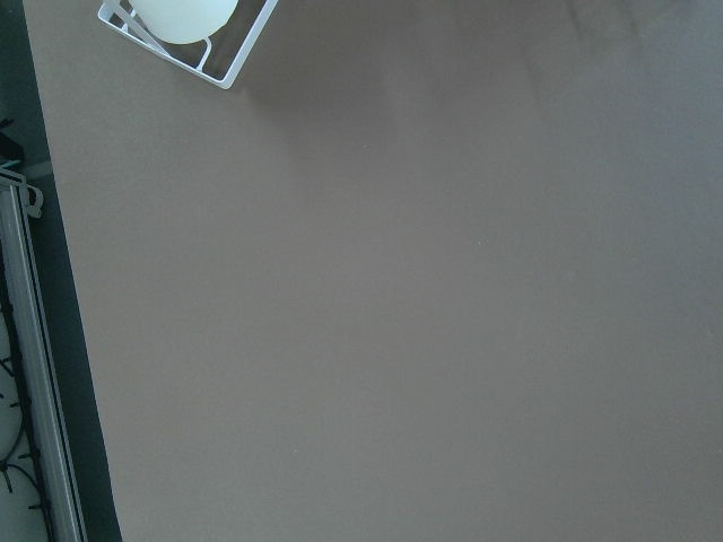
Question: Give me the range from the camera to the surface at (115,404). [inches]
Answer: 17.0 inches

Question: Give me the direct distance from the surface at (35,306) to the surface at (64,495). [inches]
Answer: 17.5 inches

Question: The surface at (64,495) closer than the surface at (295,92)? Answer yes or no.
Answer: no

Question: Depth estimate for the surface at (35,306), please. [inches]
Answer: 48.7 inches

